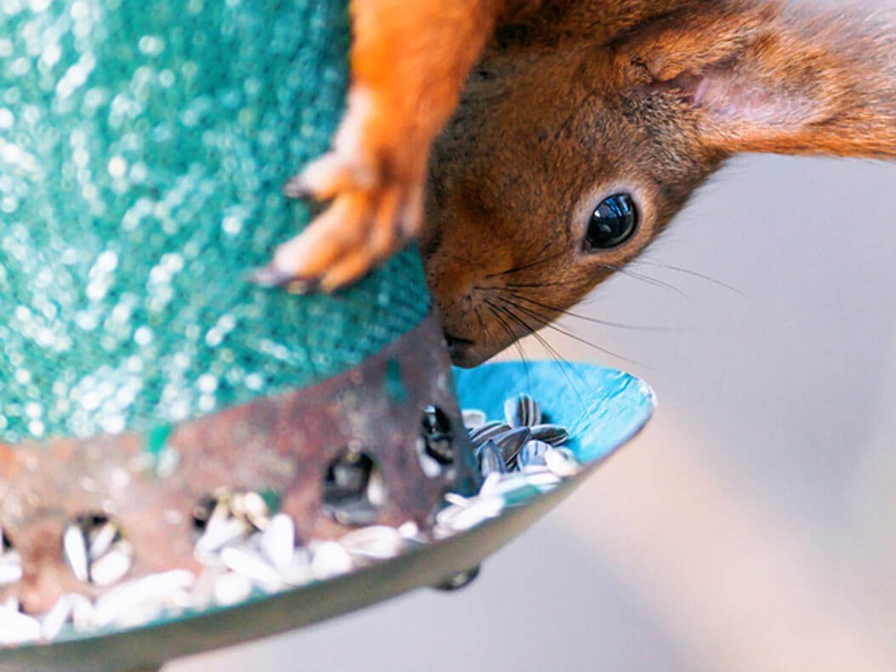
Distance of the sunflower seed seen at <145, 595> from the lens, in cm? 22.3 centimeters
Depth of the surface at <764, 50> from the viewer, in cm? 31.3 centimeters
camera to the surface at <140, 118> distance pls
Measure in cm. 22.5 centimeters
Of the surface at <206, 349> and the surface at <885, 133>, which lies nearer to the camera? The surface at <206, 349>
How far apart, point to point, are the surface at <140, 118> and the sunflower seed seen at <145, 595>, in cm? 5.4 centimeters
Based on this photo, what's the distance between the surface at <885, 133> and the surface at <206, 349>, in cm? 12.4 centimeters
